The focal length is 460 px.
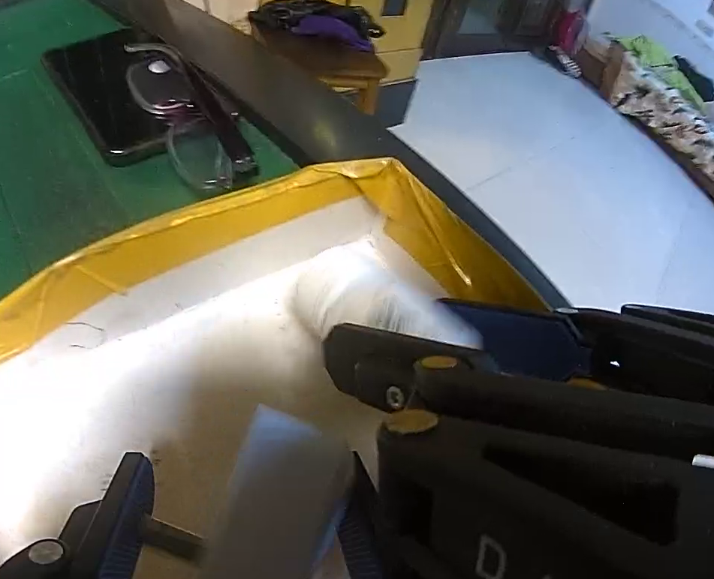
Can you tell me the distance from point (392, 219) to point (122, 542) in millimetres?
144

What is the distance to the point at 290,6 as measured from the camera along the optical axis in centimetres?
100.7

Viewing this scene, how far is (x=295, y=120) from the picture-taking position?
0.248 metres

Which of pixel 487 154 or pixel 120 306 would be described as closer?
pixel 120 306

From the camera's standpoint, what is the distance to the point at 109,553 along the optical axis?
0.204ft

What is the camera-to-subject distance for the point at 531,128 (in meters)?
2.187

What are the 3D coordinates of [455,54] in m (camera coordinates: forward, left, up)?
(2.504, -0.662, 1.401)

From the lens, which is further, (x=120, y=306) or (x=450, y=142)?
(x=450, y=142)

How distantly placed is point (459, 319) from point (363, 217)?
5.6cm

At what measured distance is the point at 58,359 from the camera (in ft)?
0.391

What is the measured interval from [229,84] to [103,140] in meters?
0.087

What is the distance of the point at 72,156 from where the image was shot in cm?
20.1

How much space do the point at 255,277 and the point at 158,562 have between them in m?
0.100

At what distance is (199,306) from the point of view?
15.1cm

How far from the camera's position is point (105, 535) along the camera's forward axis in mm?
65

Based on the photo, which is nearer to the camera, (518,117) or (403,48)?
(403,48)

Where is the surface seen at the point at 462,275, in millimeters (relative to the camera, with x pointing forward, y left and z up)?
(167, -39, 6)
